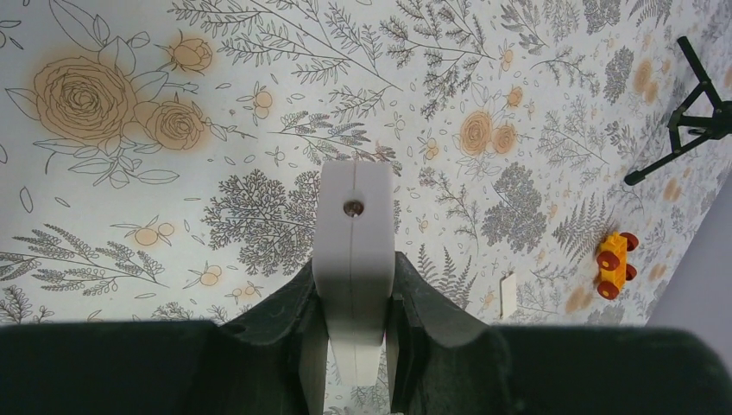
> Could you check if pixel (166,276) is closer to the camera than 17 centimeters?
1: No
2: Yes
1
> Could you check if pixel (344,346) is closer to the camera than 7 centimeters?
1: Yes
2: No
2
> Could you check if pixel (207,64) is closer to the camera than 10 centimeters?
1: Yes
2: No
2
> Could you check if pixel (332,38) is closer to the camera than 60 centimeters?
1: No
2: Yes
2
> Could you check if pixel (340,309) is closer to the camera than 20 centimeters?
1: No
2: Yes
2
> Could you check if pixel (690,281) is closer to the camera than 30 centimeters?
1: No
2: Yes
1
